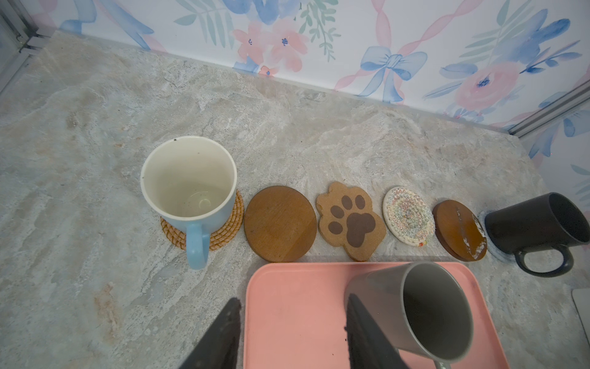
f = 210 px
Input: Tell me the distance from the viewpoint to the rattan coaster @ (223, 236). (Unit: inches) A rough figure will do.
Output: 11 in
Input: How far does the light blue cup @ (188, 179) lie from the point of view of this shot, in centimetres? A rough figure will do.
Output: 26 cm
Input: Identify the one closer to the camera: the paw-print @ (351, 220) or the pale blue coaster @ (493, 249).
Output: the paw-print
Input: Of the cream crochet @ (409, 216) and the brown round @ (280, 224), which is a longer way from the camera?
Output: the cream crochet
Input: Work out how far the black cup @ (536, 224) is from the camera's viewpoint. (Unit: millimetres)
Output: 342 mm
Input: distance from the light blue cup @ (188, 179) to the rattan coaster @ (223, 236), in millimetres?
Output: 84 mm
